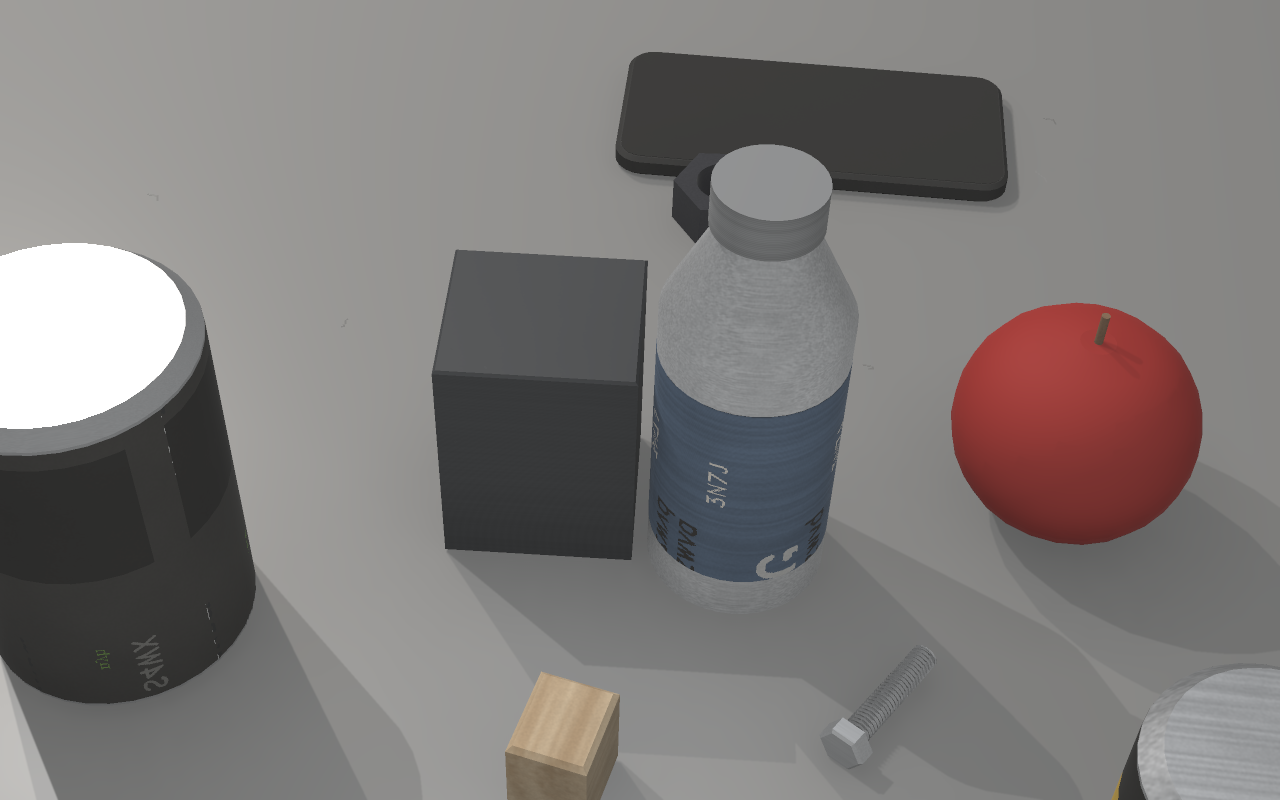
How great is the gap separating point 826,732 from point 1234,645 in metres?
0.13

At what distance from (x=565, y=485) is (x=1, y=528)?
0.505 ft

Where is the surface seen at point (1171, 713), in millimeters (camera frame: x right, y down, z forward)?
(101, 60, 339)

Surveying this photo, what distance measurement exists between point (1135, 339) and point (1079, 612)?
0.269 feet

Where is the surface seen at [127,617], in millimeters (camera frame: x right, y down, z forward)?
(-133, 57, 464)

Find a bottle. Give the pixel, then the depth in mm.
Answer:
(750, 388), 454 mm

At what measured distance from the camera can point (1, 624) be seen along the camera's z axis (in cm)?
47.4

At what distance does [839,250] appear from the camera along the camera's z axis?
2.086 ft

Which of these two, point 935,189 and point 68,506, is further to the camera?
point 935,189

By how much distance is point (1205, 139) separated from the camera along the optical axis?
68.8cm

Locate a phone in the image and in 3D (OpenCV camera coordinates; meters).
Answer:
(821, 120), at (0.069, -0.106, 0.675)

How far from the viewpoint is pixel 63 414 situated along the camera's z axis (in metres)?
0.42

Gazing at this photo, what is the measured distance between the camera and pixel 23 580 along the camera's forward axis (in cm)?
45.0

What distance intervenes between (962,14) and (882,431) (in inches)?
9.71

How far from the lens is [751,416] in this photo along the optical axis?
461 millimetres

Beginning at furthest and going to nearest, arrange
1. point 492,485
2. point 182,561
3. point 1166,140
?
1. point 1166,140
2. point 492,485
3. point 182,561

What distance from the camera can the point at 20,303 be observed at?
444mm

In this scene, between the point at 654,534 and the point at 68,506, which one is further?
the point at 654,534

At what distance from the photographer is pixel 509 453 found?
502mm
